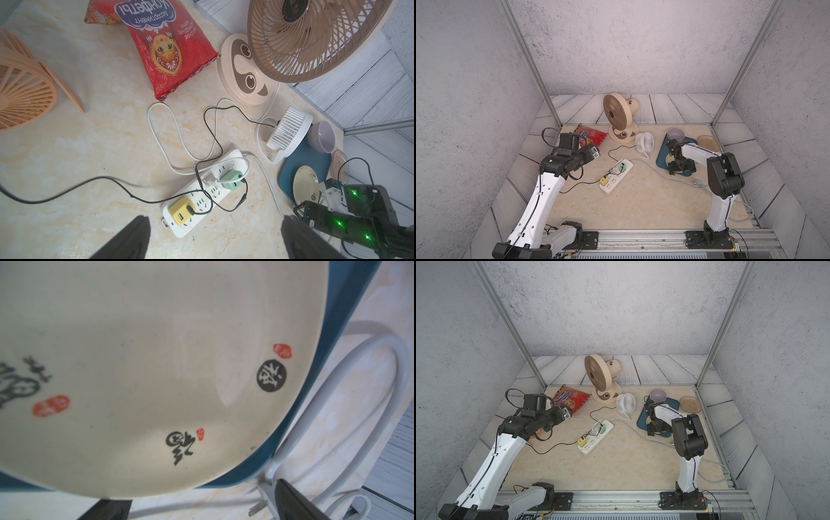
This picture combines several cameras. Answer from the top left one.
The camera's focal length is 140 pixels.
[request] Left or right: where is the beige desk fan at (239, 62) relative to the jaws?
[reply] Right, as far as I can tell.
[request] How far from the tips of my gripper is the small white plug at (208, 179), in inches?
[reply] The small white plug at (208, 179) is 9.7 inches away.
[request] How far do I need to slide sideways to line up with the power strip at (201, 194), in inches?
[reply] Something like 0.6 inches to the left.
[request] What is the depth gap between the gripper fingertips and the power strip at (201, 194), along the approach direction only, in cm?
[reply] 16.9 centimeters ahead.
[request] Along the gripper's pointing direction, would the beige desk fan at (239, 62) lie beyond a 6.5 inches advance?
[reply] yep
